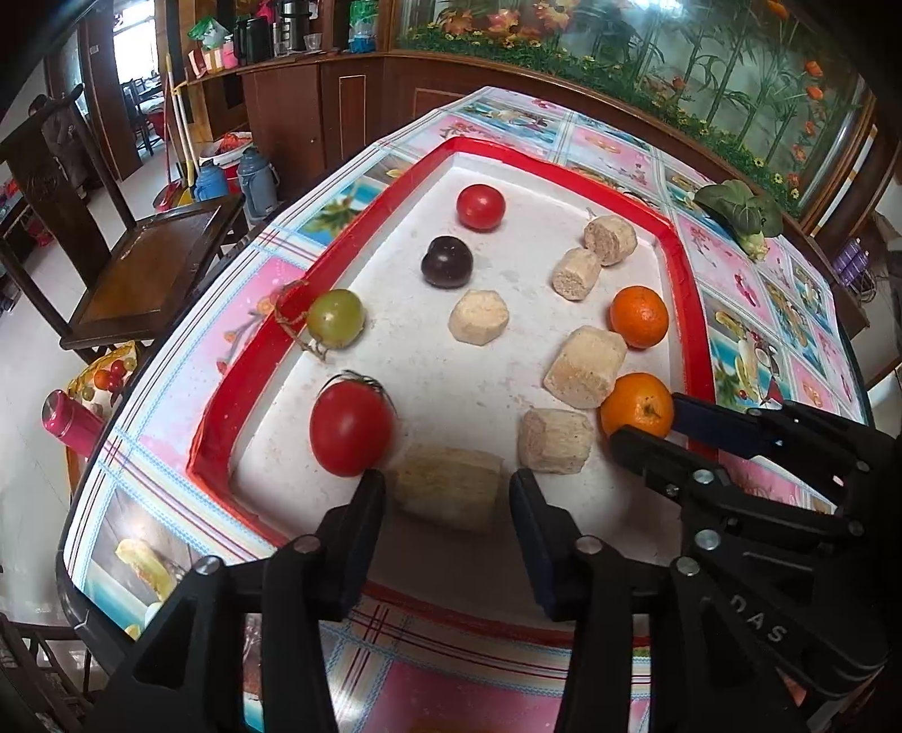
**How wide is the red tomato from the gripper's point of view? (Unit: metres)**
0.031 metres

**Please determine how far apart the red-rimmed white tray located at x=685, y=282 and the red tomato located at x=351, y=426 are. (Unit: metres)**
0.225 metres

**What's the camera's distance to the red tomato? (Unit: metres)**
0.110 metres

